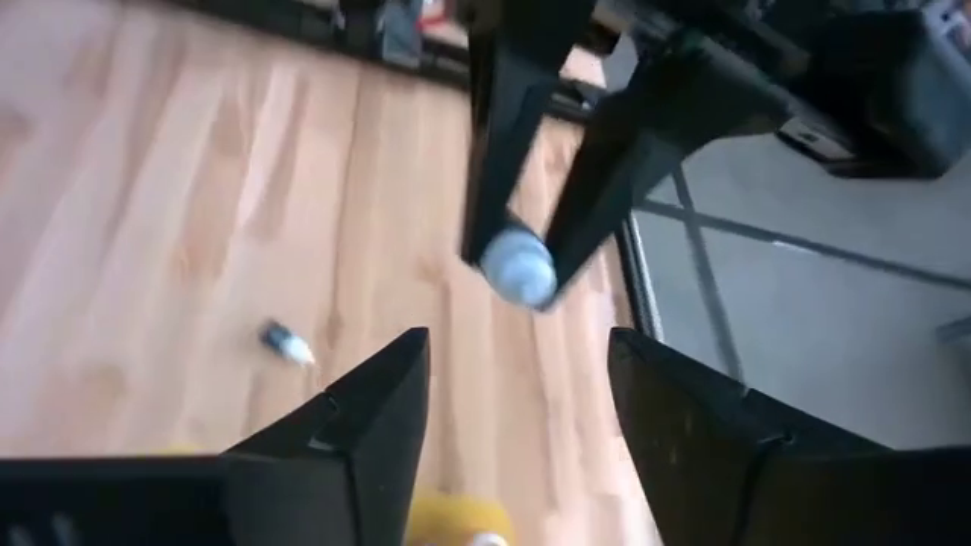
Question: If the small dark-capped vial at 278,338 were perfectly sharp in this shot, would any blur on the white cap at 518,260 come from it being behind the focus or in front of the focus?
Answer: in front of the focus

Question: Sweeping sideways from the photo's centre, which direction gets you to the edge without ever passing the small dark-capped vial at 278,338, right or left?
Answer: right

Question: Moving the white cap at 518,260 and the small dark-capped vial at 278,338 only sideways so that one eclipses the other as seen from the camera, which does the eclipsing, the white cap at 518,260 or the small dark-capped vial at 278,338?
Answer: the white cap

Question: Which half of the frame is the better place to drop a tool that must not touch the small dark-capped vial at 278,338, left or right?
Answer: right

